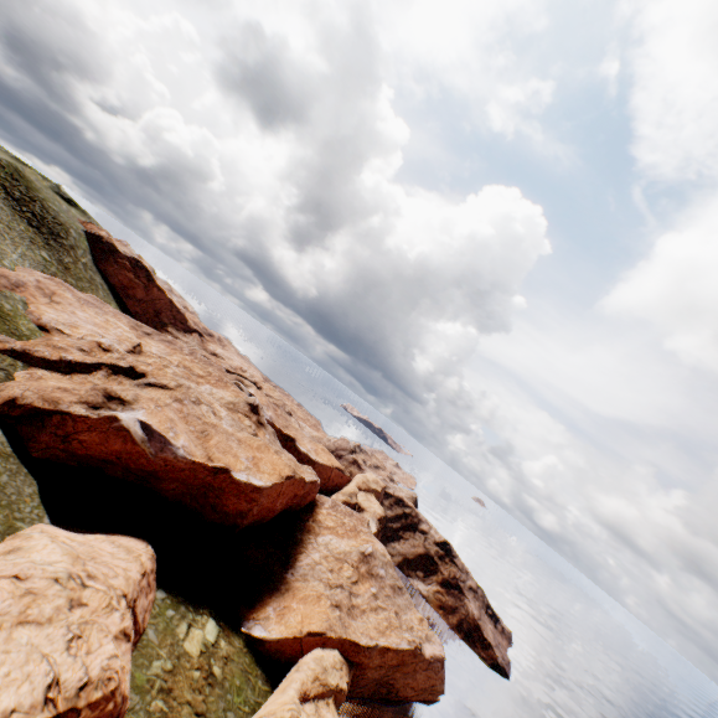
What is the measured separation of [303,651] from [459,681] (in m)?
34.1

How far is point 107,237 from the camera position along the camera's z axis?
221 feet

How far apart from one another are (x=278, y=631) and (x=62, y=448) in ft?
77.6

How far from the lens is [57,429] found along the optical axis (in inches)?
1135

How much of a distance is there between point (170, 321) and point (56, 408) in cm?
4989

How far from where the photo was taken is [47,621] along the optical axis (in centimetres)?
1820

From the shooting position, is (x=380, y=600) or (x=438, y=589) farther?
(x=438, y=589)

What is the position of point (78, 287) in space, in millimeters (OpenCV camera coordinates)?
(-38762, -9872, 53430)

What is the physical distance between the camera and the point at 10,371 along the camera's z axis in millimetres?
30920

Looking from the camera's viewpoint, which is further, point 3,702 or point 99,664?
point 99,664

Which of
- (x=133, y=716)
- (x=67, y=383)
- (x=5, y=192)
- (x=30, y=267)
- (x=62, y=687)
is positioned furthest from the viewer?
(x=5, y=192)

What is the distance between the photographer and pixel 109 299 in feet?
201

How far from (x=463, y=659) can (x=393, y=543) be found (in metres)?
22.2

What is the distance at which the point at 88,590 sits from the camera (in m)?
20.9

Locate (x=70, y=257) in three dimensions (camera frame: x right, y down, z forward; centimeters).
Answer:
(-4126, -1443, 5510)

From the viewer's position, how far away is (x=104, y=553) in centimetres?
2480

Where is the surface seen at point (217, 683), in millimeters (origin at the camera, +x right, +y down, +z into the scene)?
(-10105, 23088, 28025)

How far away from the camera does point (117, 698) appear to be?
17887mm

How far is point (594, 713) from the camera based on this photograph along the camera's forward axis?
80981 millimetres

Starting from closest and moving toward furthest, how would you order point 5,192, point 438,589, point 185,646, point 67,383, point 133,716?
point 133,716
point 185,646
point 67,383
point 5,192
point 438,589

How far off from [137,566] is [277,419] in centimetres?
4993

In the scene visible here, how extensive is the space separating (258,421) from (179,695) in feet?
121

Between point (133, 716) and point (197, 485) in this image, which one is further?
point (197, 485)
